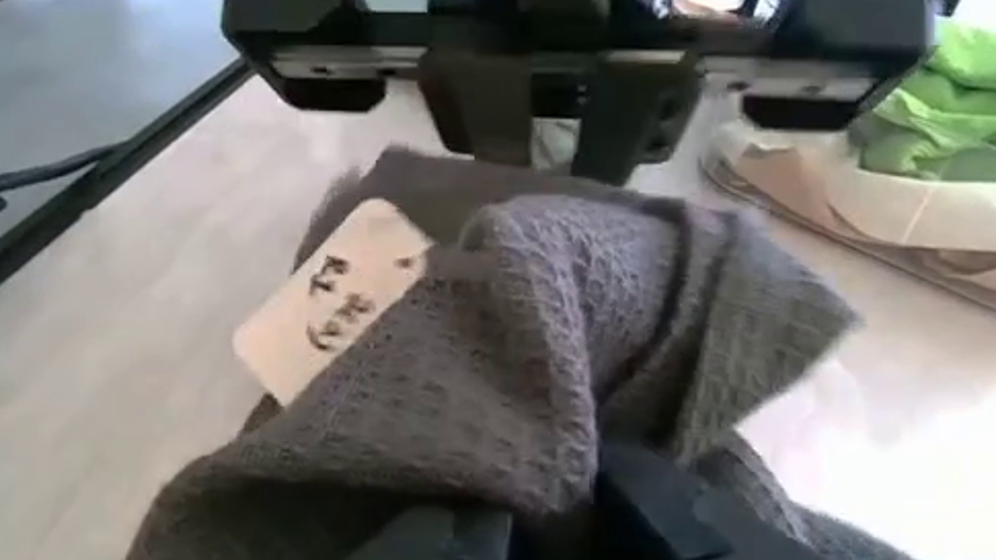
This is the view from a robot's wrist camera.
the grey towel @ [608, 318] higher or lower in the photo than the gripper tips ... Higher.
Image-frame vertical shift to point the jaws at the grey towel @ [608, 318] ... Up.
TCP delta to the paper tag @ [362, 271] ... Left by 2 inches, up by 0 inches, forward by 2 inches.
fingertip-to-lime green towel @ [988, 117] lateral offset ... Right by 10 inches.
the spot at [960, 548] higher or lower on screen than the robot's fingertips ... Lower.
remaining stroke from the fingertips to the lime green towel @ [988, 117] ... 10 inches.
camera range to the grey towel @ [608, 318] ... 4 inches.
